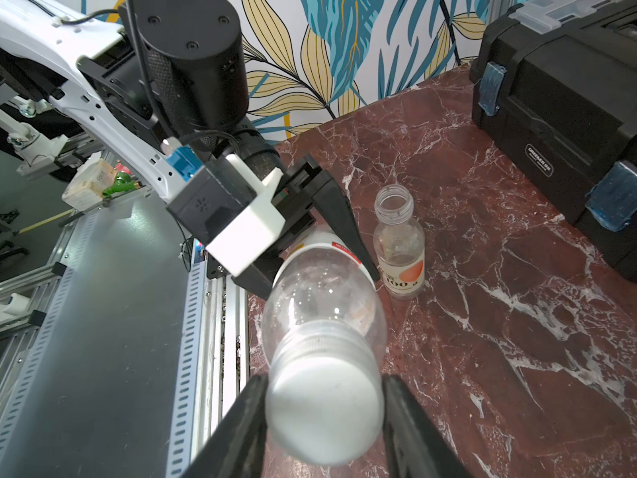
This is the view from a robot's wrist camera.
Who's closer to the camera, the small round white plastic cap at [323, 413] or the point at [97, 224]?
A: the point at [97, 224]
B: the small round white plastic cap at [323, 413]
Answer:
B
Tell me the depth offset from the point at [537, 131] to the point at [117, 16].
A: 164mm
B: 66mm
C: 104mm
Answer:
A
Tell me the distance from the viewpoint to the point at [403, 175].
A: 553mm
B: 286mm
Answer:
A
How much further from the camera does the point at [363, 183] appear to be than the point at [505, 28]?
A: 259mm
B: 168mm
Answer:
B
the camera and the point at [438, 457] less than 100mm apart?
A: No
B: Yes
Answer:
B
